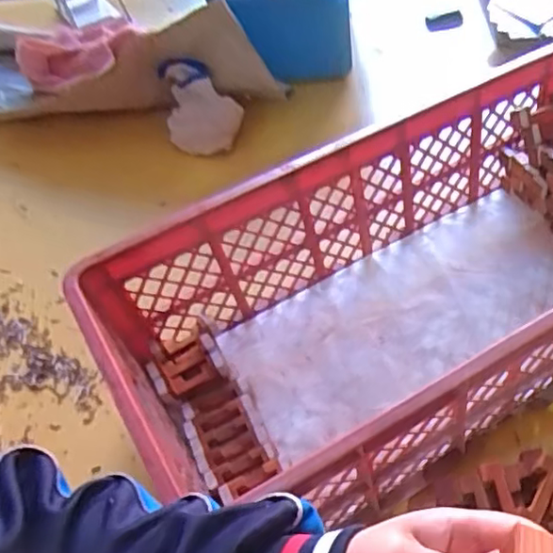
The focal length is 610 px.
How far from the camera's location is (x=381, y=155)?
715 millimetres

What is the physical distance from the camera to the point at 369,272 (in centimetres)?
78.0

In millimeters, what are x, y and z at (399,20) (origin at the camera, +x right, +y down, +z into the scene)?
(224, -422, 1109)

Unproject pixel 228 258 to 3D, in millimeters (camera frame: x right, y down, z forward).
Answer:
(-44, -12, 714)

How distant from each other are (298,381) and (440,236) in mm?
279

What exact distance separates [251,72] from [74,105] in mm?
301

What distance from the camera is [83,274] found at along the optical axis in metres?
0.650

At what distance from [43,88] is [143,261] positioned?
0.603 m

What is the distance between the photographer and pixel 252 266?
2.415 ft

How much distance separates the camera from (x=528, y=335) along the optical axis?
48.9cm

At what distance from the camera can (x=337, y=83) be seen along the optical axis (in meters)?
1.069

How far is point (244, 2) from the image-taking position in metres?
0.989

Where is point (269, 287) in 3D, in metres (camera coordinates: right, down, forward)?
(-0.001, 0.020, 0.770)

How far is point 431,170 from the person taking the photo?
767 mm

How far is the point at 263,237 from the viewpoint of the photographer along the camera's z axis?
71.8 cm
